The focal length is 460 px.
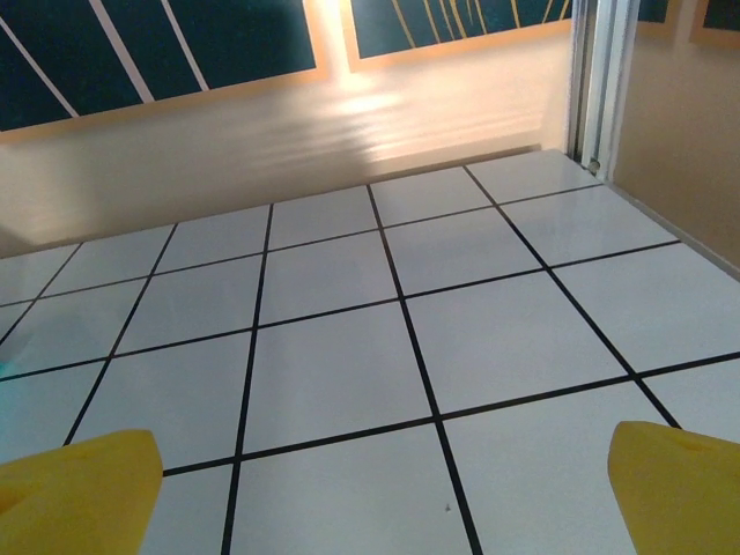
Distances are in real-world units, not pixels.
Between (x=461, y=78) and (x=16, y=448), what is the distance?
18.25 inches

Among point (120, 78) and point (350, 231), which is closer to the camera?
point (350, 231)

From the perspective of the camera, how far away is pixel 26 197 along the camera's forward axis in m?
0.46

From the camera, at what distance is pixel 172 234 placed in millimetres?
448

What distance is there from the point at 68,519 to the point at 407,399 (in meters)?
0.18

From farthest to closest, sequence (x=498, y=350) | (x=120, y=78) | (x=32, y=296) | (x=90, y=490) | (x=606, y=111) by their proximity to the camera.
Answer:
1. (x=606, y=111)
2. (x=120, y=78)
3. (x=32, y=296)
4. (x=498, y=350)
5. (x=90, y=490)

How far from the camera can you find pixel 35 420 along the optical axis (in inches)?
10.51

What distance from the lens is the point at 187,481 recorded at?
217 mm

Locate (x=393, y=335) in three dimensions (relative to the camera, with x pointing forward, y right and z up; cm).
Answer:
(27.7, 1.5, -3.2)

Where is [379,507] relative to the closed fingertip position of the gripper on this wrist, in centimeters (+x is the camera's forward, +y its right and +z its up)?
(9.9, 0.2, -6.1)

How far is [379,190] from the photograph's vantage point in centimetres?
45.1

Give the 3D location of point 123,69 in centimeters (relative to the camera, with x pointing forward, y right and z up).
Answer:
(41.6, -22.7, 19.6)

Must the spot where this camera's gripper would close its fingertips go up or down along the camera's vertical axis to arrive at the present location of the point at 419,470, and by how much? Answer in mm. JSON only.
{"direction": "down", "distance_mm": 49}

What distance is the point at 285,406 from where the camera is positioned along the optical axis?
9.67 inches

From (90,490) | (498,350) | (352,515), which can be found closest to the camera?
(90,490)

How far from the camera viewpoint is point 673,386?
0.22 meters

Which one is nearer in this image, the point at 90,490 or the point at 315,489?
the point at 90,490

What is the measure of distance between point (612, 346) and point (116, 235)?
486 millimetres

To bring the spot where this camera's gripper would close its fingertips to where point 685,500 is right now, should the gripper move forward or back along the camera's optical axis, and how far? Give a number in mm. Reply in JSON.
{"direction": "back", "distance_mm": 22}

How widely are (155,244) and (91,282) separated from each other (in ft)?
0.22

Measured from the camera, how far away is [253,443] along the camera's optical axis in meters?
0.23

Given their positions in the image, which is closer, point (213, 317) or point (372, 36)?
point (213, 317)

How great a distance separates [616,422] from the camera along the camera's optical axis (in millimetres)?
207

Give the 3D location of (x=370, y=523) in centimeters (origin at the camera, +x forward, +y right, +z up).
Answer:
(18.7, 0.0, -9.9)

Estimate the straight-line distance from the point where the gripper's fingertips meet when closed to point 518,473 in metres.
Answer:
0.13

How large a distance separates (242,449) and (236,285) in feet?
0.51

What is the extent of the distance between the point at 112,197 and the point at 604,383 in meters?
0.48
